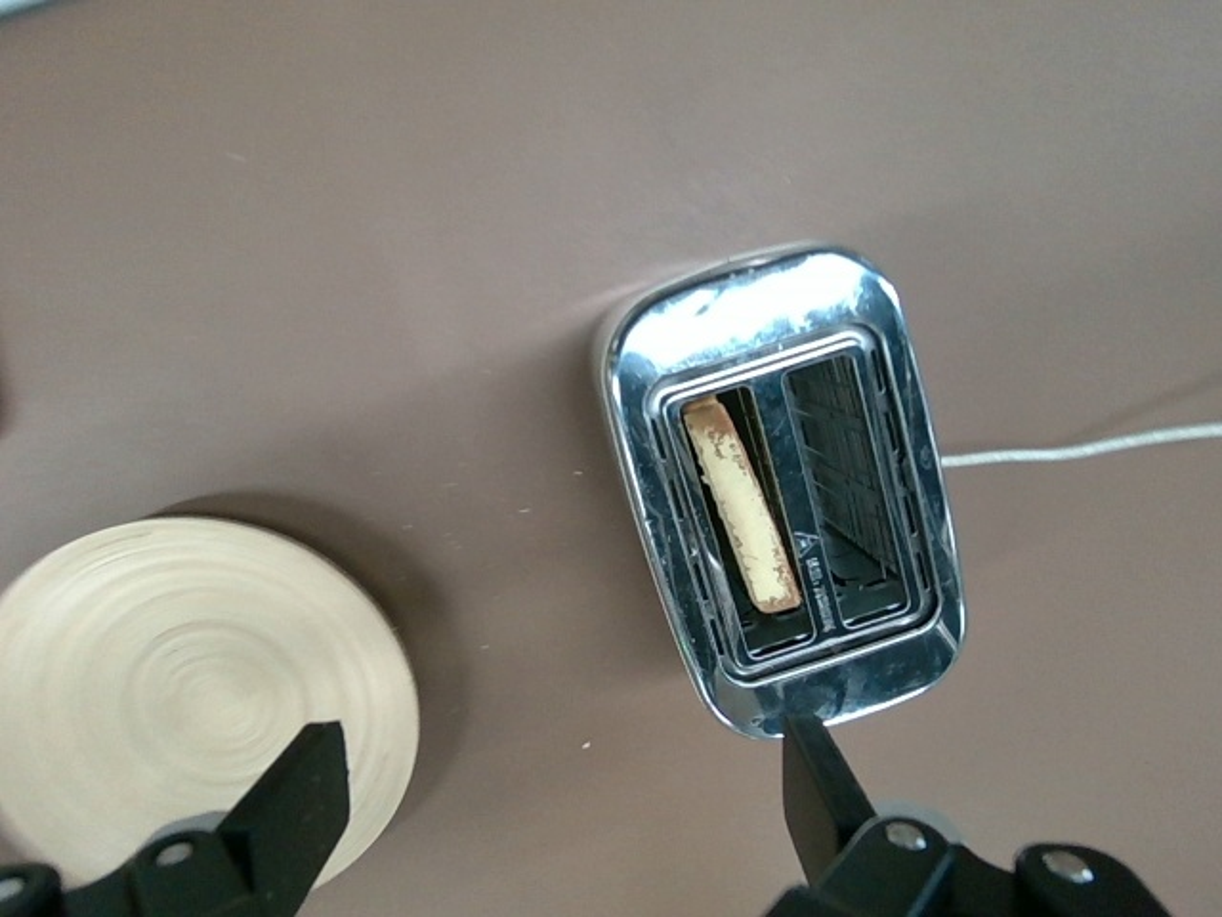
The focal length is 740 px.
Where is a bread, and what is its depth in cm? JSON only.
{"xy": [743, 507], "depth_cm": 36.6}
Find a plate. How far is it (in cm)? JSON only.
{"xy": [184, 677], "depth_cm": 53.3}
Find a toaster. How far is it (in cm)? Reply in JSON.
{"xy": [781, 344], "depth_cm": 35.0}
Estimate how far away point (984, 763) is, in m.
0.612
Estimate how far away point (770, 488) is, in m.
0.374
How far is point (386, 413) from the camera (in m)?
0.525
